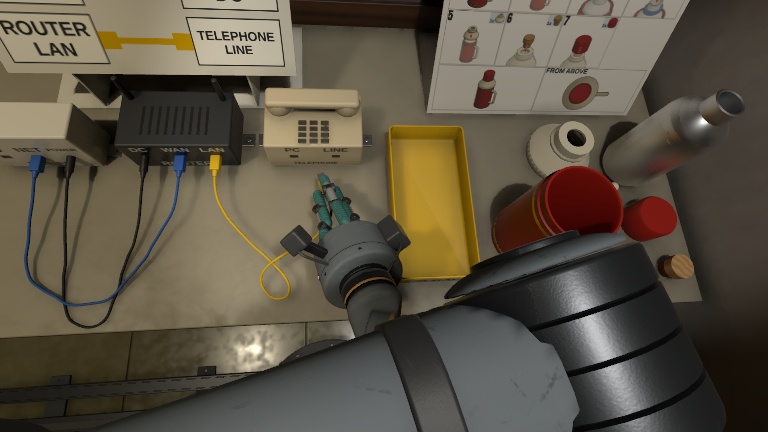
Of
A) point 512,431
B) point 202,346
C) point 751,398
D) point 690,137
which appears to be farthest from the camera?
point 202,346

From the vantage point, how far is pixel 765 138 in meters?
0.598

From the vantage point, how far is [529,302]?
0.136 meters

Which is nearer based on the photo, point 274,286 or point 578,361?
point 578,361

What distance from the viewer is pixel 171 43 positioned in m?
0.559

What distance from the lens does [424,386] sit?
12.2cm

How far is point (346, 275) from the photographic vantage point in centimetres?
43.1

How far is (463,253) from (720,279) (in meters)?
0.463

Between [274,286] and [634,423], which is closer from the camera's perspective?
[634,423]

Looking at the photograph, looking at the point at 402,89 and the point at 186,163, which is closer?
the point at 186,163

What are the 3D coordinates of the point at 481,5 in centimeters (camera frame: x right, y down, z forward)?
(15.7, -33.8, 60.7)

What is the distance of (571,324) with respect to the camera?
0.428ft

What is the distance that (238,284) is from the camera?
23.84 inches

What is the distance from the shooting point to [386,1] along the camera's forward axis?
72.9cm

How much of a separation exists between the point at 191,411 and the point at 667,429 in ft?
0.509

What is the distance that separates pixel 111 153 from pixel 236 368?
0.940 meters

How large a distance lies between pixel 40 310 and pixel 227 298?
0.879 ft

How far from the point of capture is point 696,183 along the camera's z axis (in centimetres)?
71.4

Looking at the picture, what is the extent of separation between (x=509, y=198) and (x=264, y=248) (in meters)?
0.446

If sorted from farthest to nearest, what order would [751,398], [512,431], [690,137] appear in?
[751,398], [690,137], [512,431]

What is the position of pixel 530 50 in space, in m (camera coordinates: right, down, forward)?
(0.258, -0.292, 0.666)

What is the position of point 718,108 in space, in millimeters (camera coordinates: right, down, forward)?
(473, -152, 534)

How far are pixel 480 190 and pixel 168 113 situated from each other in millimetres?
541
